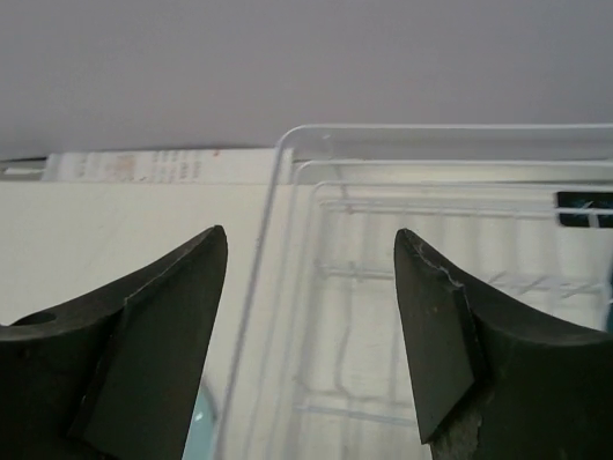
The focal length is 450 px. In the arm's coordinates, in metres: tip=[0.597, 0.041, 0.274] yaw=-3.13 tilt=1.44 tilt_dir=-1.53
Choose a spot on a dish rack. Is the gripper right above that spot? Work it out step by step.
Dish rack: pixel (319, 390)
Where the gripper would land: (388, 371)
Error right in the image ≈ -0.056 m
Error up in the image ≈ -0.011 m
Image right, in the arm's axes = (cos(yaw), sin(yaw)) = (cos(-3.13), sin(-3.13)) = (-1.000, -0.012)
Image up, in the arm's axes = (-sin(yaw), cos(yaw)) = (0.012, -1.000)
Move = error right * image right + error up * image up = -0.056 * (-1.000, -0.012) + (-0.011) * (0.012, -1.000) = (0.056, 0.012) m
Goal = tip + move = (0.597, 0.041) + (0.056, 0.012) = (0.653, 0.053) m
Length of the move = sqrt(0.056^2 + 0.012^2) = 0.057 m
Lined up (within 0.02 m)? 0.057 >= 0.02, so no
